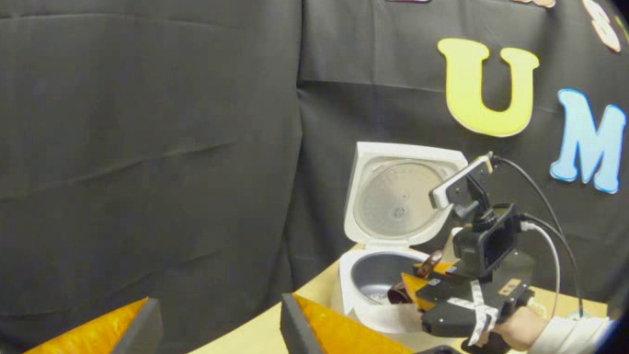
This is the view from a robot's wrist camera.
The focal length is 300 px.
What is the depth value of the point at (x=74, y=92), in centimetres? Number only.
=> 43.8
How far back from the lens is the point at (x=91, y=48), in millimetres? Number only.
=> 443
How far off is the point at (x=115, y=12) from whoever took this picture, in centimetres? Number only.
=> 46.3
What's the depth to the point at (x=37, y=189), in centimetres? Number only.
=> 40.0
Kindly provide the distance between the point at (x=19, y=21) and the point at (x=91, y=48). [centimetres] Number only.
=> 19.6
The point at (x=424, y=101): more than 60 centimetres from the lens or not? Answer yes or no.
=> Yes
